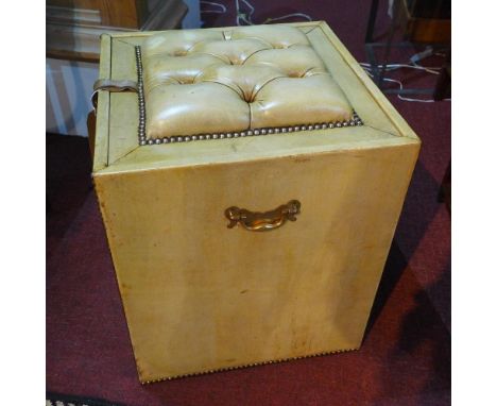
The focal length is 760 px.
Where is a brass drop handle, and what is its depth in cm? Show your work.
Pixel: (262, 217)
Edges: (229, 220), (300, 212)
Size in pixels = √((300 - 229)² + (220 - 212)²) = 71 px
Physical size ≈ 10.1 cm
Depth = focal length · physical size / size in pixels = 760 · 10.1 / 71 = 108.1 cm
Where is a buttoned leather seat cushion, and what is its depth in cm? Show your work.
Pixel: (236, 81)
Edges: (144, 81), (336, 83)
Size in pixels = √((336 - 144)² + (83 - 81)²) = 192 px
Physical size ≈ 28.5 cm
Depth = focal length · physical size / size in pixels = 760 · 28.5 / 192 = 112.8 cm
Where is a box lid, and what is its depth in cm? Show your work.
Pixel: (288, 136)
Edges: (100, 101), (383, 98)
Size in pixels = √((383 - 100)² + (101 - 98)²) = 283 px
Physical size ≈ 40.9 cm
Depth = focal length · physical size / size in pixels = 760 · 40.9 / 283 = 109.8 cm
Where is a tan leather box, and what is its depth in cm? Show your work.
Pixel: (246, 191)
Edges: (240, 29), (250, 364)
Size in pixels = √((250 - 240)² + (364 - 29)²) = 335 px
Physical size ≈ 49.2 cm
Depth = focal length · physical size / size in pixels = 760 · 49.2 / 335 = 111.6 cm
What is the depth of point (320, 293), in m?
1.220
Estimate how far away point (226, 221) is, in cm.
107.2
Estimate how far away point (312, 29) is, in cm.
136.0
